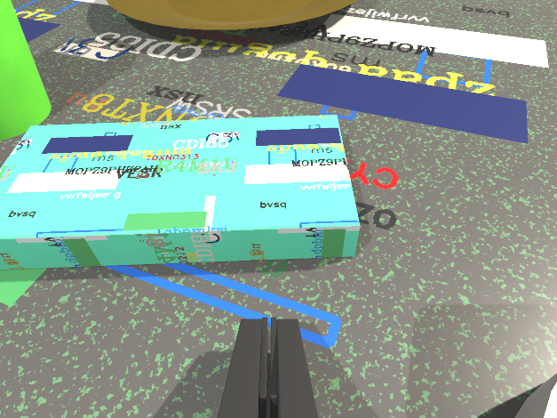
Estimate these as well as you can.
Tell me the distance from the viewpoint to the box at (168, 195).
~0.160 m
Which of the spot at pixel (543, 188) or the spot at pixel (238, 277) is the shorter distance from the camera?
the spot at pixel (238, 277)
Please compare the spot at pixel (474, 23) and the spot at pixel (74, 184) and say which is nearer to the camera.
the spot at pixel (74, 184)
